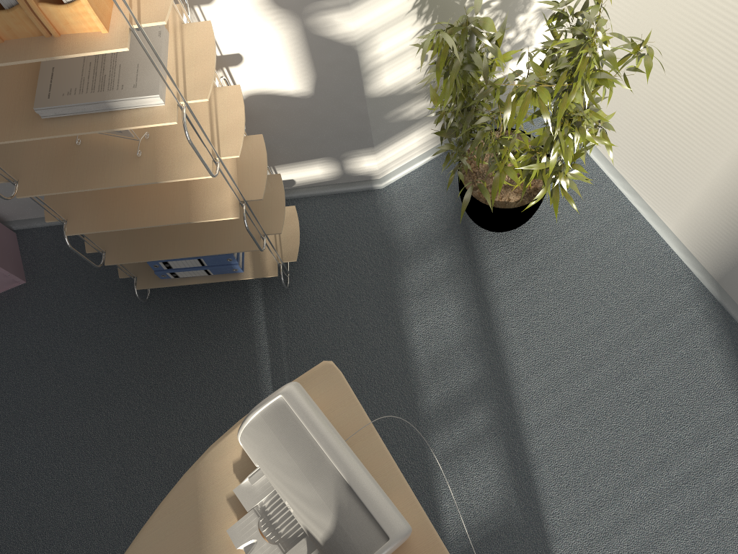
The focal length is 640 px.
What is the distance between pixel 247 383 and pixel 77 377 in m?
0.68

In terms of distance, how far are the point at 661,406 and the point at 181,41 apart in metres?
1.91

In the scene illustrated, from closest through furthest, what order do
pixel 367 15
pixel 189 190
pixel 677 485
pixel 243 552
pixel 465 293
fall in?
1. pixel 243 552
2. pixel 367 15
3. pixel 189 190
4. pixel 677 485
5. pixel 465 293

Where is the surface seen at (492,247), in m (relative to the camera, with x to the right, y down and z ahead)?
(0.48, -0.12, 2.49)

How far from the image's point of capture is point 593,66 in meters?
1.56

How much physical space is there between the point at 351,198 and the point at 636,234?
1.12 meters

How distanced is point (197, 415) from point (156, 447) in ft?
0.60

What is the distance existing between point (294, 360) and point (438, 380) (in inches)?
21.5

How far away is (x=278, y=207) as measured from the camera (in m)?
2.22

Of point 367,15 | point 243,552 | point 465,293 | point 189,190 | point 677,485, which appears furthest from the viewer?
point 465,293

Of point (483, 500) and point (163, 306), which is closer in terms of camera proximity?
point (483, 500)

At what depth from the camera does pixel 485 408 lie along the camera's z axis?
89.7 inches

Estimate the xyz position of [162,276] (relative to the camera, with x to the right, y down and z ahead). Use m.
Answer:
(-0.78, 0.00, 2.41)

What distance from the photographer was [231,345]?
2.46m

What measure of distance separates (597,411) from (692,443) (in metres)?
0.32

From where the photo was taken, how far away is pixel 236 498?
5.08 feet

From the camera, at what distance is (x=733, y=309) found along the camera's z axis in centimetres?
229

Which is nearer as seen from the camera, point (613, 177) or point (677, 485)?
point (677, 485)

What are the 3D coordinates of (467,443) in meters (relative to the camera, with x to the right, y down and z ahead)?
(0.35, 0.59, 2.24)

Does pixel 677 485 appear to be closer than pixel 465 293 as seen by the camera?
Yes

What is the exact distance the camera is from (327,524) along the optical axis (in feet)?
4.48

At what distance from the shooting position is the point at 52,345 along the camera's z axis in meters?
2.54

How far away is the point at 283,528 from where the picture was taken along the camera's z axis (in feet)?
4.93
